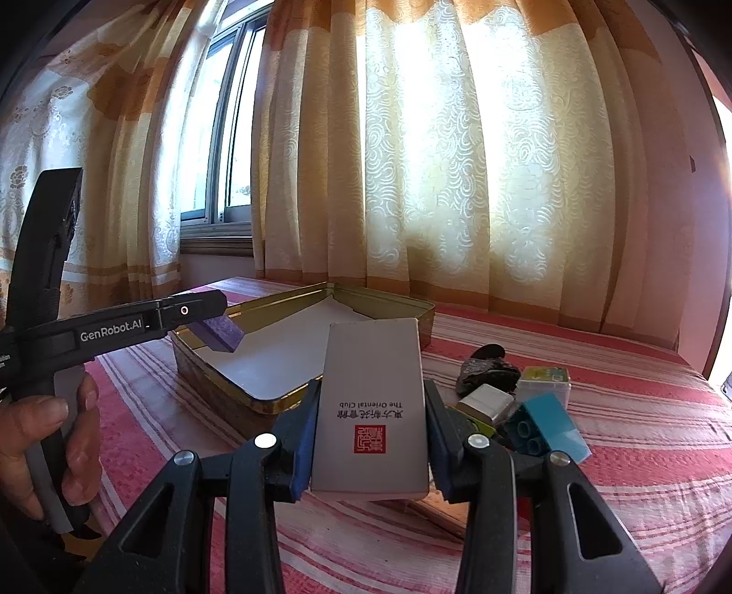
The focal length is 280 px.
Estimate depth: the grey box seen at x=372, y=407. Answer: Depth: 10 centimetres.
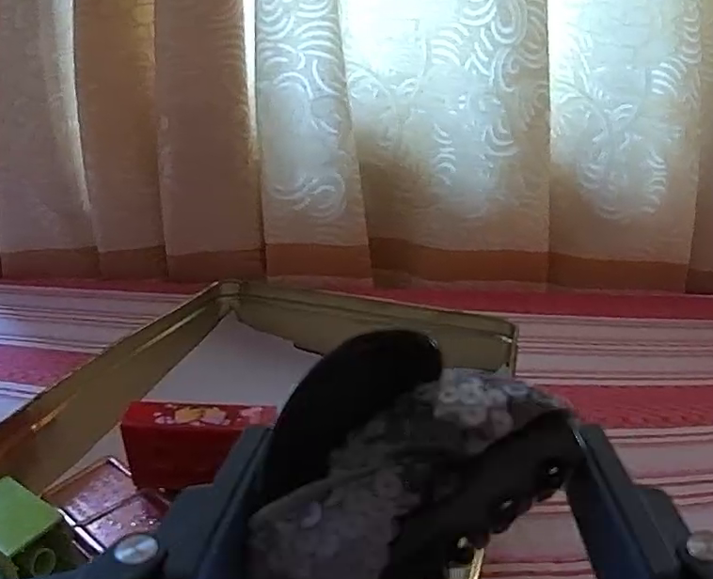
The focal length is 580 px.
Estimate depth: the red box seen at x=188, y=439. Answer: Depth: 21 centimetres.
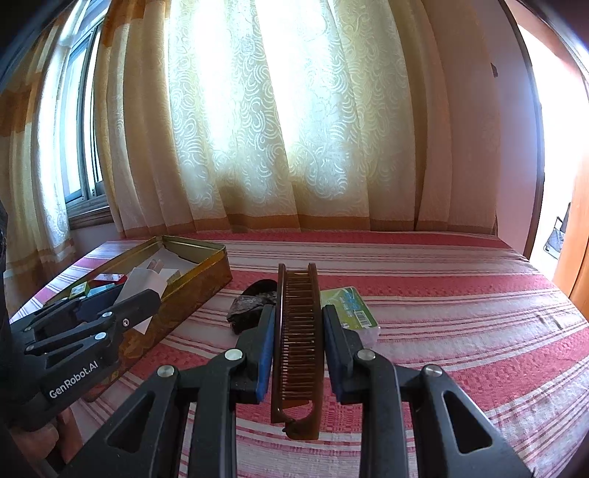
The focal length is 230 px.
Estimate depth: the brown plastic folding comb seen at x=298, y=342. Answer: Depth: 9 centimetres.
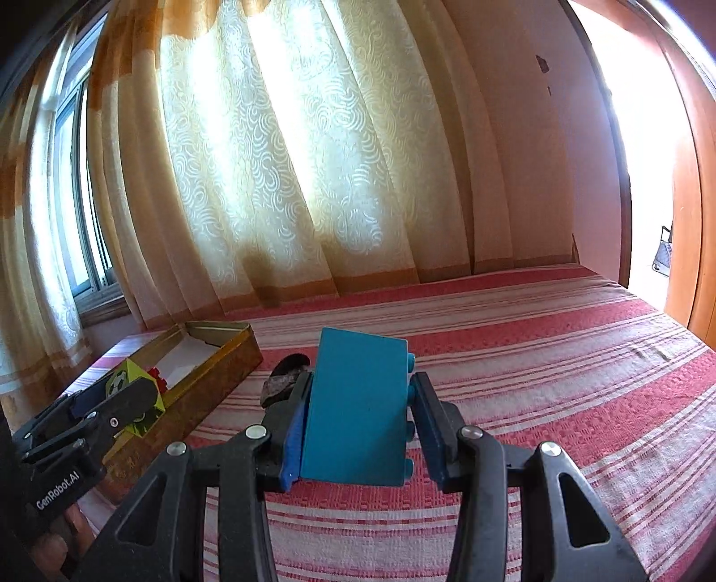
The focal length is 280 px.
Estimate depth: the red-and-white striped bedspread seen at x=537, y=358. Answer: Depth: 24 centimetres.
